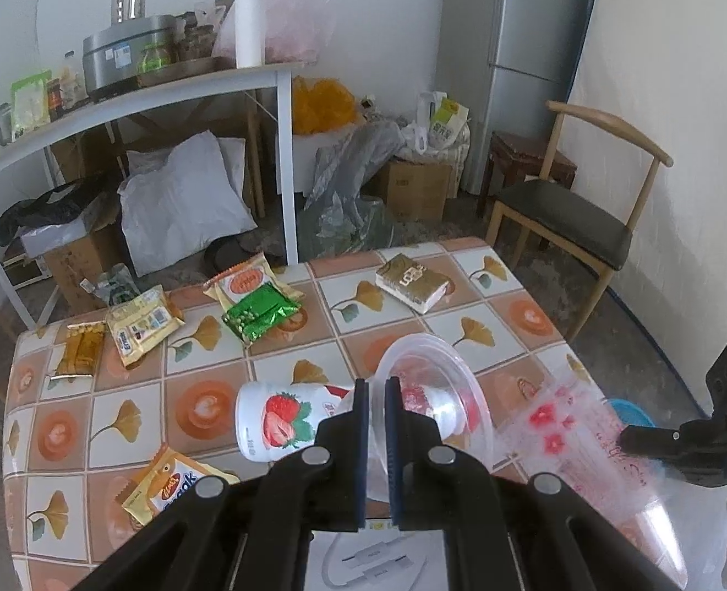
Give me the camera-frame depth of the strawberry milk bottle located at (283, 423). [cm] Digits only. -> 22.3
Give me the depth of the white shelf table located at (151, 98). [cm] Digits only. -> 54.2
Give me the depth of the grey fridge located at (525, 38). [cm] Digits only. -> 112.6
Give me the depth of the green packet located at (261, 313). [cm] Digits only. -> 34.7
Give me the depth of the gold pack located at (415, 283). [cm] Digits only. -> 40.4
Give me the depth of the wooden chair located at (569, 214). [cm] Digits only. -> 82.2
